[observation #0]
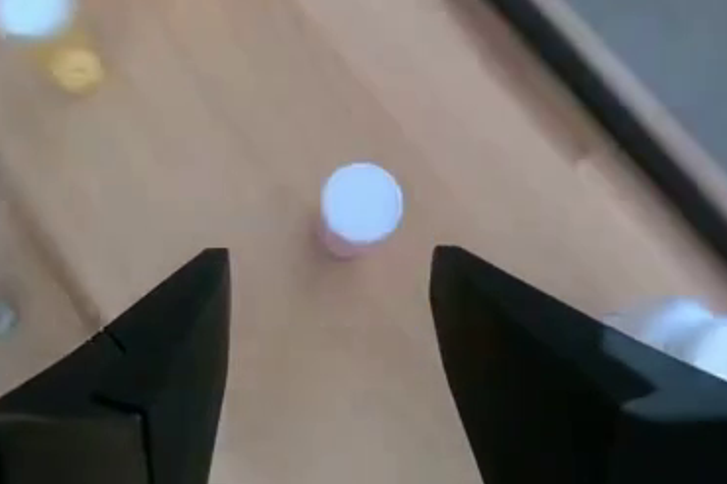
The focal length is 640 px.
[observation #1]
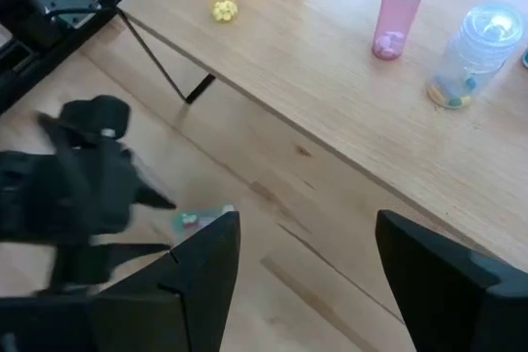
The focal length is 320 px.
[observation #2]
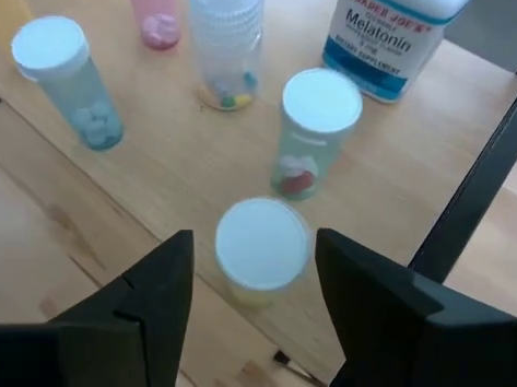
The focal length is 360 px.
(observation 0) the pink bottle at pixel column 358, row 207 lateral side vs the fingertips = right
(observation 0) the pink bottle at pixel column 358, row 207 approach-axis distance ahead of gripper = 95 mm
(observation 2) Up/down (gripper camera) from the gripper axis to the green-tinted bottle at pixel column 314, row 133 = up
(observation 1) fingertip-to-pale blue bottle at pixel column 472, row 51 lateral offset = right by 91 mm
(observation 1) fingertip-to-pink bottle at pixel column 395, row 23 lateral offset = right by 60 mm
